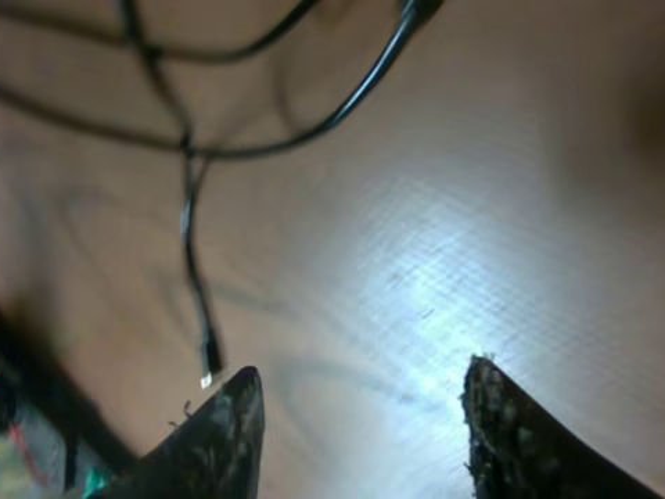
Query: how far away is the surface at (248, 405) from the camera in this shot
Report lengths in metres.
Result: 0.086 m
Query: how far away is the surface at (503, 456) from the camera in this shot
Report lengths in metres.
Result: 0.063 m
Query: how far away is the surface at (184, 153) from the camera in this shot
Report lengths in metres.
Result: 0.243 m
